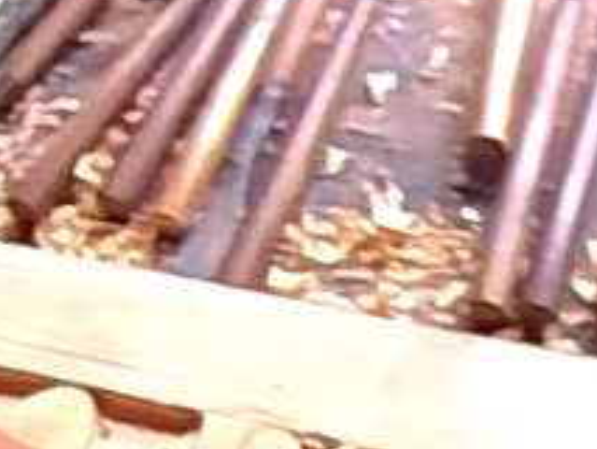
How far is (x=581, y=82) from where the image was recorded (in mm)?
735

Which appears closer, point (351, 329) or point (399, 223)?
point (351, 329)

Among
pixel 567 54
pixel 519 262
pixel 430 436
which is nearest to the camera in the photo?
pixel 430 436

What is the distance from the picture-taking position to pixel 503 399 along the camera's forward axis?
1.905 feet

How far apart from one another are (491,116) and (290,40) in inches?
4.14

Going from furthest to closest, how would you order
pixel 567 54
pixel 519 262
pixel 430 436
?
pixel 567 54
pixel 519 262
pixel 430 436

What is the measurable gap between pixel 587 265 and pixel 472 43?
0.136 metres

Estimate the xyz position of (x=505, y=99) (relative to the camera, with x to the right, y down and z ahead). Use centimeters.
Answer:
(8.8, -5.3, 73.3)

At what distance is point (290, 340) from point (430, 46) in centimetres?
20.6

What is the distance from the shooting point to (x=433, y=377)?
590 mm

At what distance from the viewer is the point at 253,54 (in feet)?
2.512

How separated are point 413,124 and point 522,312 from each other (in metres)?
0.116

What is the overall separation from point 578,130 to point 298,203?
122 mm

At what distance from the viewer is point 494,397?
0.582 m

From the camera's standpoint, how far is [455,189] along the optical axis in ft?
2.317

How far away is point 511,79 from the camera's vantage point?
74.1cm

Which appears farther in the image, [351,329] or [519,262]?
[519,262]

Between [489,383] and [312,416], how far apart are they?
0.061 m

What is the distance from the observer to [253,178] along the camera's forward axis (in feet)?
2.408

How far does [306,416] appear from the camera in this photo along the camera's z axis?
589 millimetres

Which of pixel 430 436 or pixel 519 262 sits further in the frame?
pixel 519 262

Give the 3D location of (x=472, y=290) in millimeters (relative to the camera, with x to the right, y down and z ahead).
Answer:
(67, 25, 666)

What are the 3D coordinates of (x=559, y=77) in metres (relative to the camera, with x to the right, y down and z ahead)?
(0.112, -0.063, 0.740)
